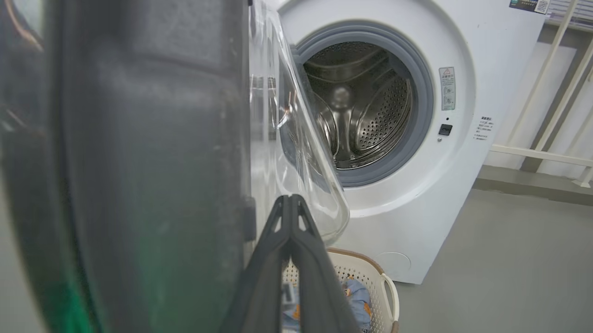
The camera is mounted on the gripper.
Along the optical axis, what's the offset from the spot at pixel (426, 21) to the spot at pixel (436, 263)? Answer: 34.1 cm
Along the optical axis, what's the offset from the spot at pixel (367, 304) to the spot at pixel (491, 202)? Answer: 61.1 cm
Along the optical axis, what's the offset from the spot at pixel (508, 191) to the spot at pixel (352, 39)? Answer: -81.4 cm
